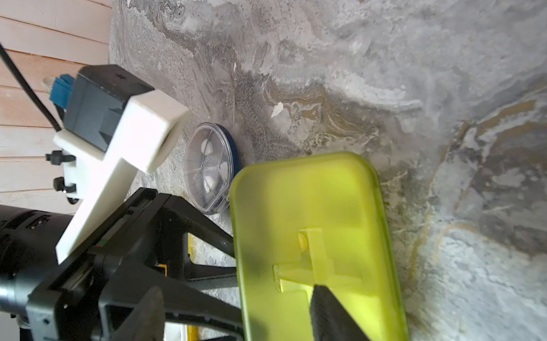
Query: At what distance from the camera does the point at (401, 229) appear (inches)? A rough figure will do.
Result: 5 inches.
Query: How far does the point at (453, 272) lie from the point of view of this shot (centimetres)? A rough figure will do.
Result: 13 centimetres.
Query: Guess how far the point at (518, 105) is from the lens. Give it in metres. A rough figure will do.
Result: 0.11 metres.
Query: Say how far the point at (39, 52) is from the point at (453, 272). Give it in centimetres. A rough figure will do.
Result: 65 centimetres.
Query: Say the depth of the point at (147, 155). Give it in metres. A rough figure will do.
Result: 0.11 metres.
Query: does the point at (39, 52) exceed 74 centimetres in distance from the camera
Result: No.
